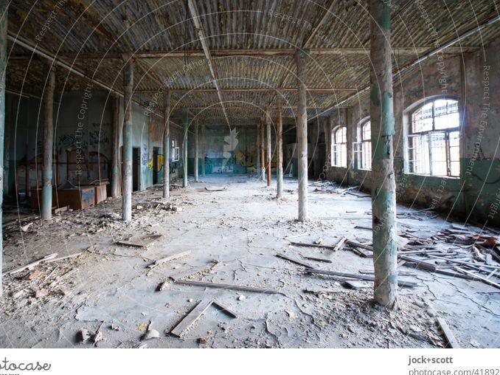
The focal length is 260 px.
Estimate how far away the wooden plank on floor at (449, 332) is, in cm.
285.5
